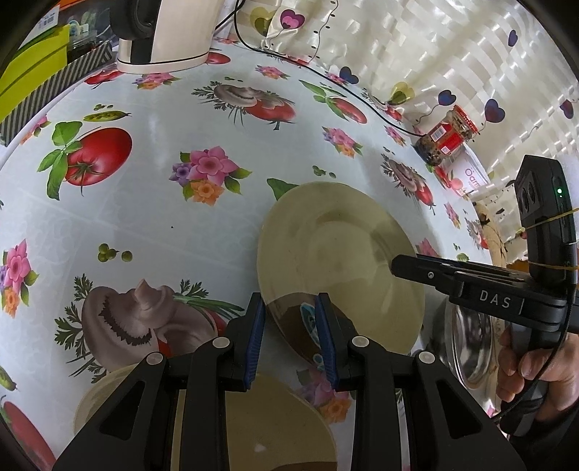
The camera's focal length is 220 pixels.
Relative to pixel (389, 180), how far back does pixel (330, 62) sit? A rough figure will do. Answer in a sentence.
Along the depth axis, pixel (330, 62) lies beyond pixel (389, 180) by 0.09 m.
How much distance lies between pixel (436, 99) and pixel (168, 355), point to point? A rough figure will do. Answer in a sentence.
The Euclidean distance from pixel (436, 99) to pixel (168, 355) measures 0.57 m.
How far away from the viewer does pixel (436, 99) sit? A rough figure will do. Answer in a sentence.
From the look of it, pixel (436, 99) is 0.32 m from the camera.
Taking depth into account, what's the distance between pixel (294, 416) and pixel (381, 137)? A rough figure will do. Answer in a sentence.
The estimated distance from pixel (381, 137) to pixel (294, 416) is 0.37 m.
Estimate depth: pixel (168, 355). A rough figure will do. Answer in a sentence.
Pixel (168, 355) lies at roughly 0.10 m from the camera.
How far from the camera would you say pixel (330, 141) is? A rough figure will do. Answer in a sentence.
The distance between the lens and pixel (330, 141) is 0.23 m.
